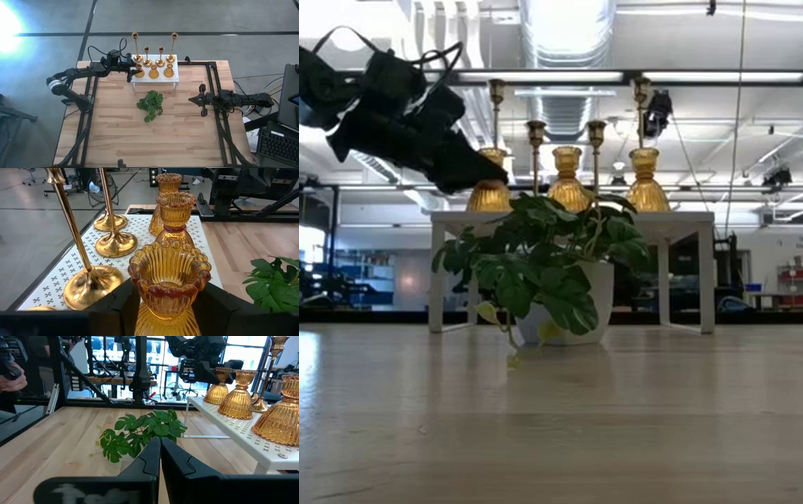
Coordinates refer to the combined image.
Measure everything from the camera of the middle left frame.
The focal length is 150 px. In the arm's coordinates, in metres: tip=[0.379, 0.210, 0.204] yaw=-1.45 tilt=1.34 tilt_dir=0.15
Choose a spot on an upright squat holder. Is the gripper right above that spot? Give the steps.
Upright squat holder: at (169, 277)
Spot straight below the gripper: (164, 279)
Offset right in the picture ~ 0.003 m
Offset up in the picture ~ -0.002 m
Picture right, in the arm's axes = (cos(yaw), sin(yaw)) = (cos(-1.45), sin(-1.45)) = (0.121, -0.993)
Picture up, in the arm's axes = (-sin(yaw), cos(yaw)) = (0.993, 0.121)
Move = offset right * picture right + offset up * picture up = 0.003 * (0.121, -0.993) + (-0.002) * (0.993, 0.121) = (-0.002, -0.003) m
New position = tip + move = (0.379, 0.210) + (-0.002, -0.003) = (0.377, 0.207) m
Distance to move = sqrt((-0.002)**2 + (-0.003)**2) = 0.004 m
Lined up (within 0.02 m)? 0.004 < 0.02, so yes
